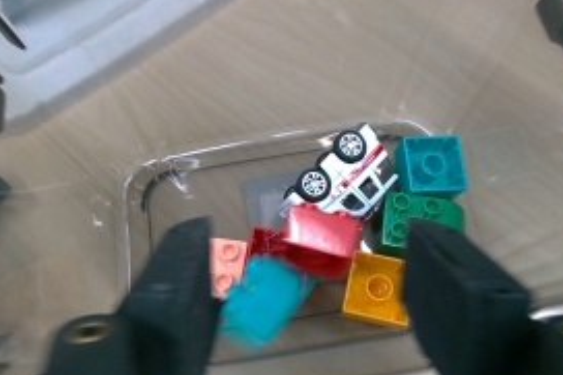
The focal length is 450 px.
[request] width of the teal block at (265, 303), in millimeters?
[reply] 31
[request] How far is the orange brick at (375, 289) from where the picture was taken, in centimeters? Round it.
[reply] 22
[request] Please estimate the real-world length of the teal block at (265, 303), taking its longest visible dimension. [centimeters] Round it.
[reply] 4
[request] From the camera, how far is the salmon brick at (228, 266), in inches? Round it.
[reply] 9
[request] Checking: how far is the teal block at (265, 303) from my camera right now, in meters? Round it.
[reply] 0.22
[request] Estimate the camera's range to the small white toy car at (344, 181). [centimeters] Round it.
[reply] 23
